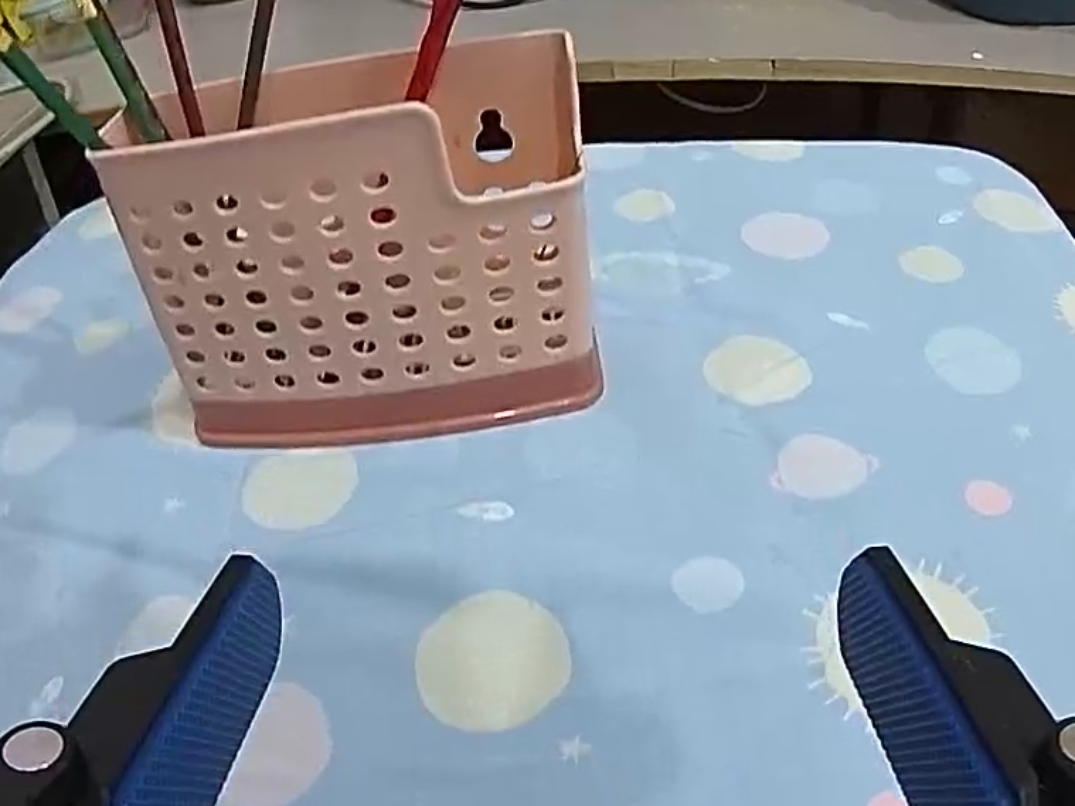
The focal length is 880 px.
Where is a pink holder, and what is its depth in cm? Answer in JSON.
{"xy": [368, 264], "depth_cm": 32.0}
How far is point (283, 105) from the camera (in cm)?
34.0
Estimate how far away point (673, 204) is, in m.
0.502
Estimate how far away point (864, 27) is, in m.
0.650
